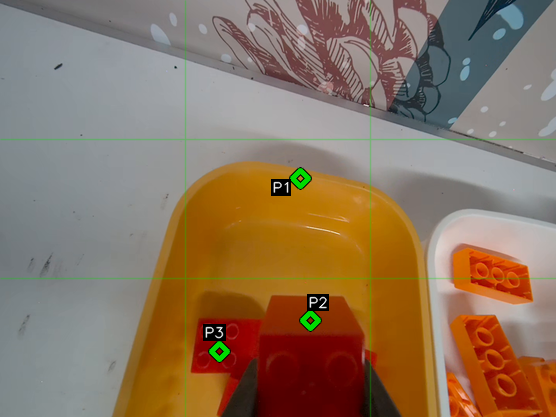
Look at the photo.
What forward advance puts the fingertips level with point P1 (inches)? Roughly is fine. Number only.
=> 5
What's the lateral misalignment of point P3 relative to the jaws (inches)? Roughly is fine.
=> left: 2
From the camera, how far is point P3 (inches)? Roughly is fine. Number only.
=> 7
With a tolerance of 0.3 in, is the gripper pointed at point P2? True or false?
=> False
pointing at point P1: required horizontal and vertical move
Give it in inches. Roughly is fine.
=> left: 0, then up: 1
